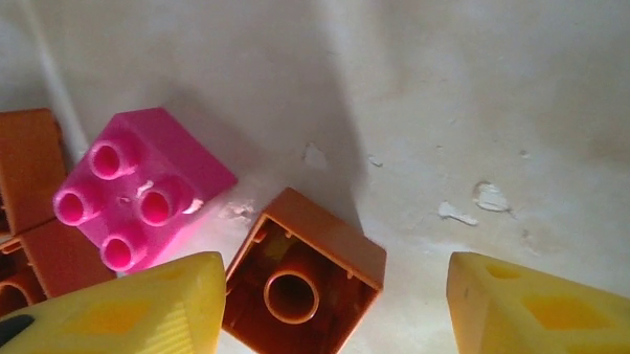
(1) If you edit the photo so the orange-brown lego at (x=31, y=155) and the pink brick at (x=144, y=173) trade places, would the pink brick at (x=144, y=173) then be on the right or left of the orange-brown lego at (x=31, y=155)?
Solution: left
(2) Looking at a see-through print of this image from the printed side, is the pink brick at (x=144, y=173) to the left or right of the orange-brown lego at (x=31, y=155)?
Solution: right
